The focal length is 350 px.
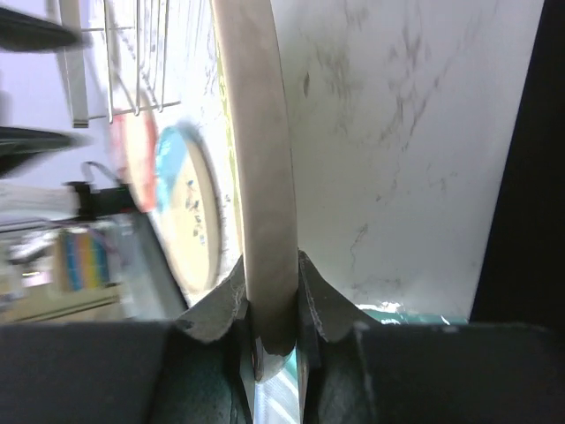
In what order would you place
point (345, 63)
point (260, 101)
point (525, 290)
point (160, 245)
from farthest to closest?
1. point (160, 245)
2. point (345, 63)
3. point (525, 290)
4. point (260, 101)

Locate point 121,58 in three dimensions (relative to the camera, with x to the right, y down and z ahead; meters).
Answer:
(-0.296, -0.285, 0.634)

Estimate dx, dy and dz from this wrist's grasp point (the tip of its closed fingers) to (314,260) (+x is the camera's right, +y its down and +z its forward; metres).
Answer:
(0.024, 0.010, 0.074)

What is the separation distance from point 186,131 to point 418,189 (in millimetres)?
302

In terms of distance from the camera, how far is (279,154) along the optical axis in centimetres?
8.6

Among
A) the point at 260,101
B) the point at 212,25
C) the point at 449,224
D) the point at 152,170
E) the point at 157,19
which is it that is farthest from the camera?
the point at 152,170

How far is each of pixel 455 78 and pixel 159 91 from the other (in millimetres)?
417

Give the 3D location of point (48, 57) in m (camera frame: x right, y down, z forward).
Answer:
(-0.571, -0.380, 0.838)

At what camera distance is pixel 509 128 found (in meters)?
0.117

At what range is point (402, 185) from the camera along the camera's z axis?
0.158m

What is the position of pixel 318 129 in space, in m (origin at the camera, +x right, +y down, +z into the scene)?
(0.022, -0.048, 0.201)

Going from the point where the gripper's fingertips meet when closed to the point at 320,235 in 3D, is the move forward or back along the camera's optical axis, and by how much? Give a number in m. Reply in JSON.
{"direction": "forward", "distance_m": 0.065}

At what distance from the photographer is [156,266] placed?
24.37 inches

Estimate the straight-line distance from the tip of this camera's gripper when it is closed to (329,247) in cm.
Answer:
6.7

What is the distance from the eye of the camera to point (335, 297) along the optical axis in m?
0.094

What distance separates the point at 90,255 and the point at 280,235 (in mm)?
1024

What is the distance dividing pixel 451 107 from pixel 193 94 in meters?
0.285

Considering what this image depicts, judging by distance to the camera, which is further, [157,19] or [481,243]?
[157,19]

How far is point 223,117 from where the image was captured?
0.998ft

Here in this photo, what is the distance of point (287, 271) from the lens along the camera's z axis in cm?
9.3

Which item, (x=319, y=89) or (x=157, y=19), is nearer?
(x=319, y=89)

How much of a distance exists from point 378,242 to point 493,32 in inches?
3.89

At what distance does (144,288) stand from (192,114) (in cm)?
50.6

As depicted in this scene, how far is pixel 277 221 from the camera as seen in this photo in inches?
3.51

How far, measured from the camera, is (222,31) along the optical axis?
82mm

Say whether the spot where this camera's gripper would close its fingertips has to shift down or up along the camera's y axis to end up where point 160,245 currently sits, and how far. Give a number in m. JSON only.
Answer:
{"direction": "down", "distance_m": 0.033}

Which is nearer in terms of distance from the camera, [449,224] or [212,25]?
[449,224]
